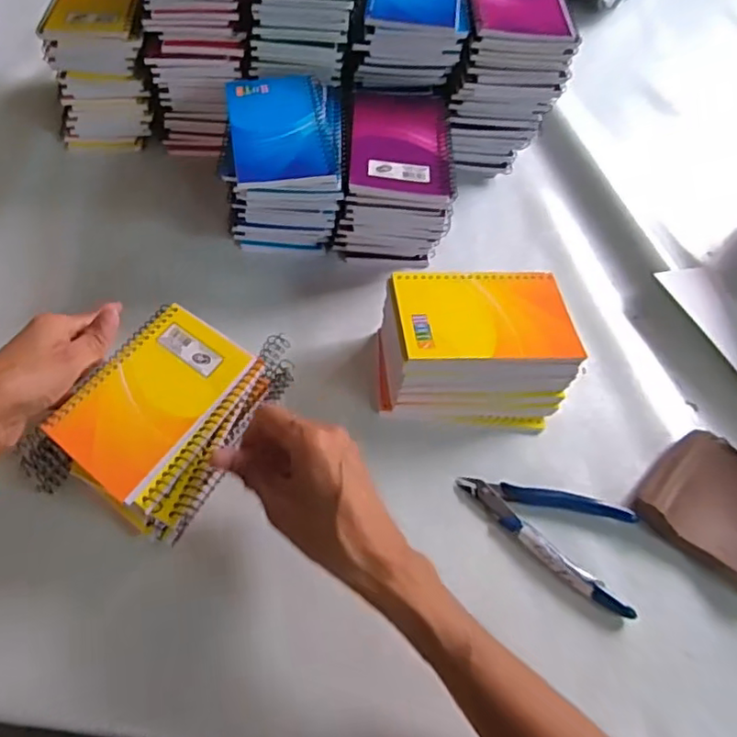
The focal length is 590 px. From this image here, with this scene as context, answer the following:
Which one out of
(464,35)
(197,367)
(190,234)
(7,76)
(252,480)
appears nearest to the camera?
(252,480)

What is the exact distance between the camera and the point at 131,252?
539 millimetres

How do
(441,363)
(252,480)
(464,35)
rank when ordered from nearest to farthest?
(252,480) → (441,363) → (464,35)

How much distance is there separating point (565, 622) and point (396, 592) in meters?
0.17

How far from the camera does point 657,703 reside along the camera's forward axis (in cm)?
44.5

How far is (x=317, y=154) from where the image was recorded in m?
0.47

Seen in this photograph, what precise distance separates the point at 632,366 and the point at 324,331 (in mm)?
269

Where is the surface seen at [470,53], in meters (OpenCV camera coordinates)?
(0.090, -0.289, 0.525)

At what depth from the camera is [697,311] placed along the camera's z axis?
598 mm

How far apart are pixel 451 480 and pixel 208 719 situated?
0.23 m

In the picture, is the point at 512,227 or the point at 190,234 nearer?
the point at 190,234

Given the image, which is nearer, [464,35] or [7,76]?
[464,35]

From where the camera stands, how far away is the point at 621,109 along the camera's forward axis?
79.4 cm

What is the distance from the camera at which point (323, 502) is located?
1.122 feet

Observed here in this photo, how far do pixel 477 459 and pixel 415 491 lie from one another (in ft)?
0.19

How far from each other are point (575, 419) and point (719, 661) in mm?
166

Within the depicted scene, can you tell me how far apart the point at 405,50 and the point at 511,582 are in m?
0.44

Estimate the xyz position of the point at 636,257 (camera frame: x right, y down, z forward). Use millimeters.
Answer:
(247, -114, 615)

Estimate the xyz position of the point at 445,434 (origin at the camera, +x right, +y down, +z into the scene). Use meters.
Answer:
(0.054, 0.046, 0.500)

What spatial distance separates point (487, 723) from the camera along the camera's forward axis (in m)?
0.36

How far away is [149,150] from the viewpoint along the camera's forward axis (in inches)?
23.42

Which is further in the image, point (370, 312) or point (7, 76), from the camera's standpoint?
point (7, 76)

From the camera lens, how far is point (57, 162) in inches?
22.44
